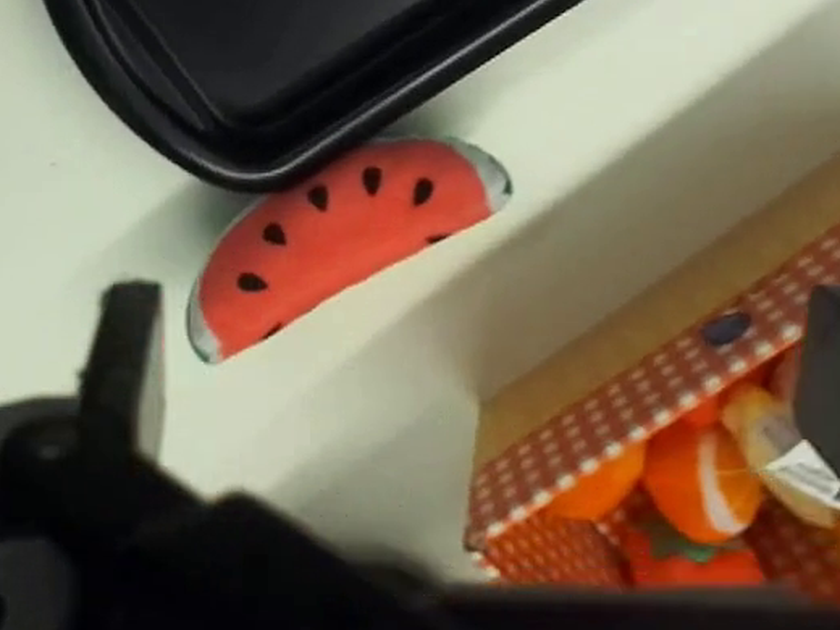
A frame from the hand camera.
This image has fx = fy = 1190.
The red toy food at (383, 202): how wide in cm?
4.3 centimeters.
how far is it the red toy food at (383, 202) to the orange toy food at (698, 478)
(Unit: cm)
17.9 centimeters.
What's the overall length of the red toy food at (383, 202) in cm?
12.7 centimeters.
